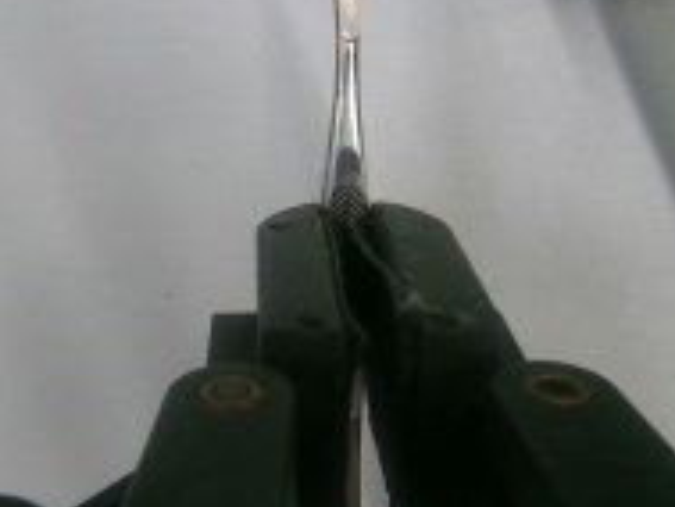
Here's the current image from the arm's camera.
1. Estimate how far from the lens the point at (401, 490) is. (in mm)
82
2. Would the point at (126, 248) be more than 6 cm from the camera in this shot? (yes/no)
Yes
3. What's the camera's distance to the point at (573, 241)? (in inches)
5
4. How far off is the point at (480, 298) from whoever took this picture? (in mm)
85
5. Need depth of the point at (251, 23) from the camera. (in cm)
13
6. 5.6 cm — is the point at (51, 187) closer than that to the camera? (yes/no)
No
